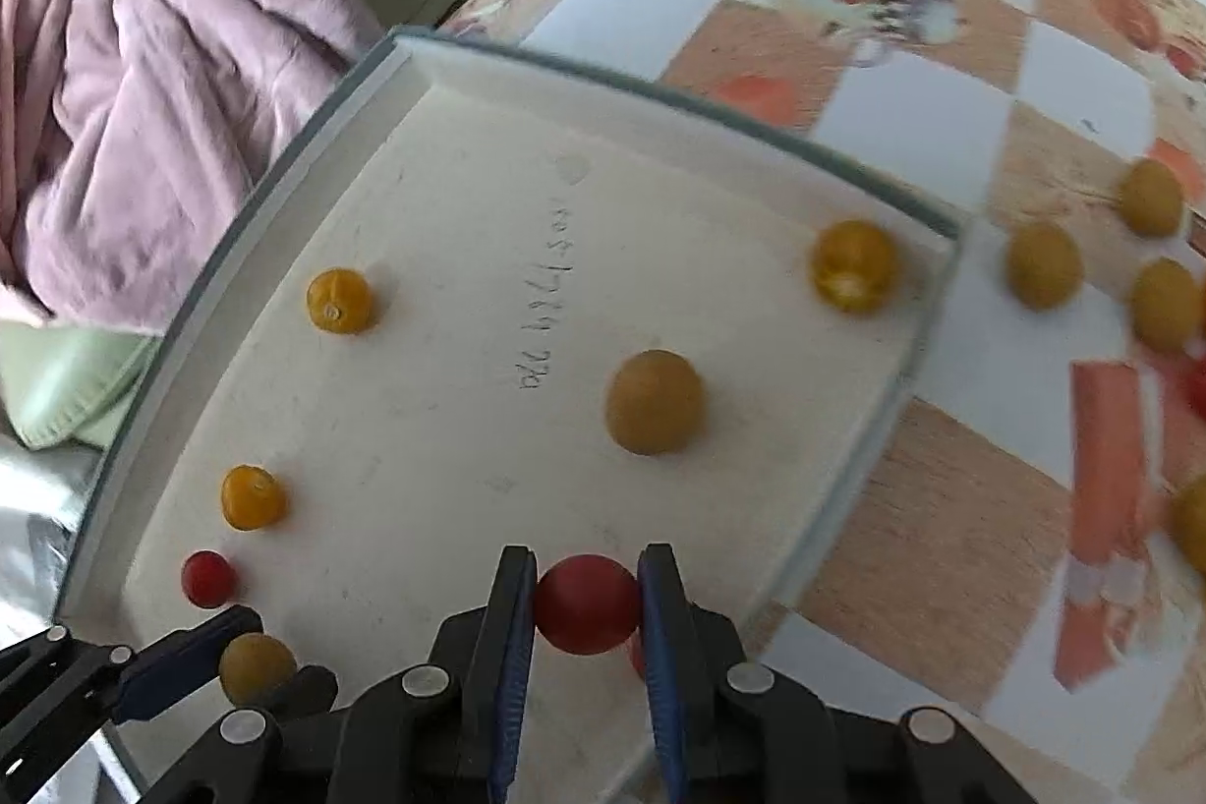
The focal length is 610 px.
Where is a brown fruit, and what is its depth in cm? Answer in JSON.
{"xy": [655, 410], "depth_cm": 14.2}
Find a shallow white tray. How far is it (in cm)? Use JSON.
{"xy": [540, 223], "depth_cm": 18.7}
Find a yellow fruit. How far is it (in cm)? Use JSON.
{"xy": [856, 255], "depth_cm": 13.8}
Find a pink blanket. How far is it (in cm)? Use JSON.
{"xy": [136, 15], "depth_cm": 32.4}
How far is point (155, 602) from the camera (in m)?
0.200
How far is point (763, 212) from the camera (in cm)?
16.7
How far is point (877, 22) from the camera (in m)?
0.183
